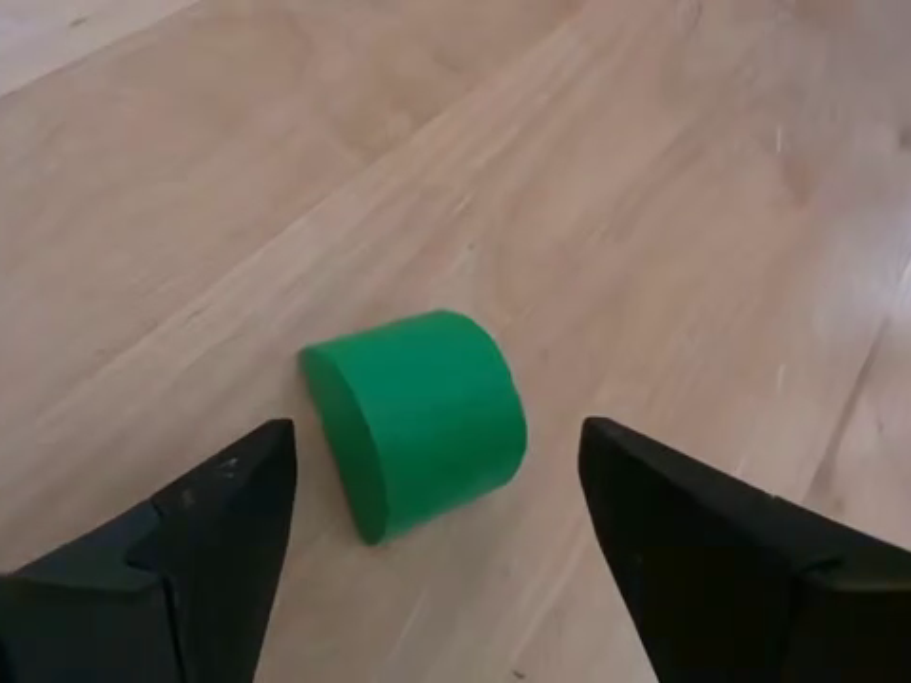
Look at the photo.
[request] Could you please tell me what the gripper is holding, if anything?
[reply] The gripper isn't holding anything; its dark fingers are open.
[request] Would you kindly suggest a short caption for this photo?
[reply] Green block on a wooden surface
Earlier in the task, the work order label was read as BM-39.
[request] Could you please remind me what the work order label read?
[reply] BM-39
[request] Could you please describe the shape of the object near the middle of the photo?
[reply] It is a short, chunky block with a curved side, roughly like a cylinder lying on its side.
